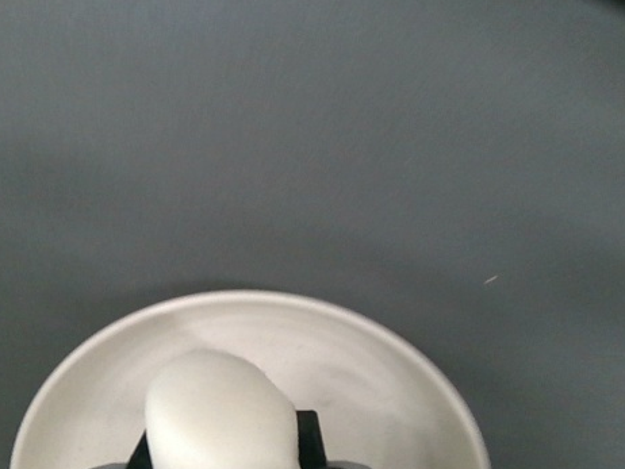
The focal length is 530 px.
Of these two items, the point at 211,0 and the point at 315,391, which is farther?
the point at 315,391

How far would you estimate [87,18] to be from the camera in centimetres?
19.2

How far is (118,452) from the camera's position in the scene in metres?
0.21

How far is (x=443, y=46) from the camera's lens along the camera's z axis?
0.661ft

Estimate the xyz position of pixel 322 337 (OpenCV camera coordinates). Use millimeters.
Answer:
(4, 41, 207)

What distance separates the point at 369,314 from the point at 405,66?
0.10 m

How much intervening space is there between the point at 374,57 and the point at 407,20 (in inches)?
0.68

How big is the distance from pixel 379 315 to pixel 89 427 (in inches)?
5.06

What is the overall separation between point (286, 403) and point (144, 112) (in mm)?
126

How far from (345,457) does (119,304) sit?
11.7 centimetres

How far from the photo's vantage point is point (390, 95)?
0.20 m

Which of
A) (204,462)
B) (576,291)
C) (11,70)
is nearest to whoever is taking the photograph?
(204,462)

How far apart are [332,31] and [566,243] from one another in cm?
12.5

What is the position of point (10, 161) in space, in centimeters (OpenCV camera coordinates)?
(-12.0, -2.9, 19.9)

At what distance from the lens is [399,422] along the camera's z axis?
219mm

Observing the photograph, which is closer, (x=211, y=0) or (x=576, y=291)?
(x=211, y=0)

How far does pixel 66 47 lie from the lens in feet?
0.63

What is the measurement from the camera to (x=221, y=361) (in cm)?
13.8

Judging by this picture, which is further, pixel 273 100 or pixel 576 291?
pixel 576 291

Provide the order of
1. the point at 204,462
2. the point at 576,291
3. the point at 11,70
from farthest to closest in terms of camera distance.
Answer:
the point at 576,291 → the point at 11,70 → the point at 204,462

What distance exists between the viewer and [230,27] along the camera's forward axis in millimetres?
196

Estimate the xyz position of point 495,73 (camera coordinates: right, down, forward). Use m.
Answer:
(0.068, -0.060, 0.205)

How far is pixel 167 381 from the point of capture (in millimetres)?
131
